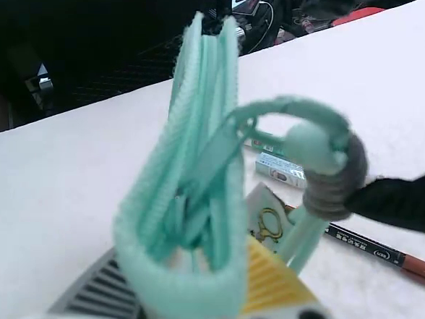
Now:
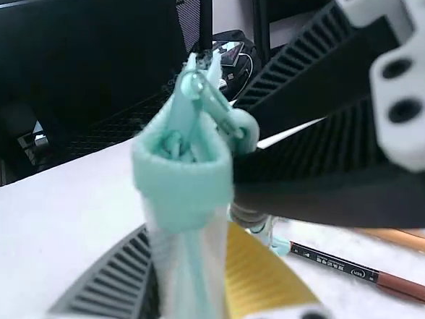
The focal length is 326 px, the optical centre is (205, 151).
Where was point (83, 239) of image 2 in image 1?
[87, 194]
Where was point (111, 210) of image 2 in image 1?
[117, 165]
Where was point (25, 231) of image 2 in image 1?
[26, 181]
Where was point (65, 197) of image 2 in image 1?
[68, 148]
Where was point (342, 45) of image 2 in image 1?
moved
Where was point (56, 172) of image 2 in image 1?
[60, 120]
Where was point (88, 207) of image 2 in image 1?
[93, 161]
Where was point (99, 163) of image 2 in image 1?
[105, 114]
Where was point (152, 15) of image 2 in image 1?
out of view
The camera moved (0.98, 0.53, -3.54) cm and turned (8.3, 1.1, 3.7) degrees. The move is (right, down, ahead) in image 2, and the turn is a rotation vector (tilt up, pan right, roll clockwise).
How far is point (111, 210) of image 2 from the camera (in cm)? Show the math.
Match in image 1: (117, 165)
Lens distortion: small
With the camera's turn undone = (117, 165) rotated by (-8.3, -1.1, -3.7) degrees = (111, 219)
Shift in y = 219 - 210 = 9 px, too small to triangulate
Depth ≈ 42.1 cm
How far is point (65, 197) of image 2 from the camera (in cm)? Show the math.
Match in image 1: (68, 148)
Lens distortion: small
With the camera's turn undone = (68, 148) rotated by (-8.3, -1.1, -3.7) degrees = (61, 205)
Shift in y = 205 - 197 = 8 px, too small to triangulate
Depth ≈ 46.4 cm
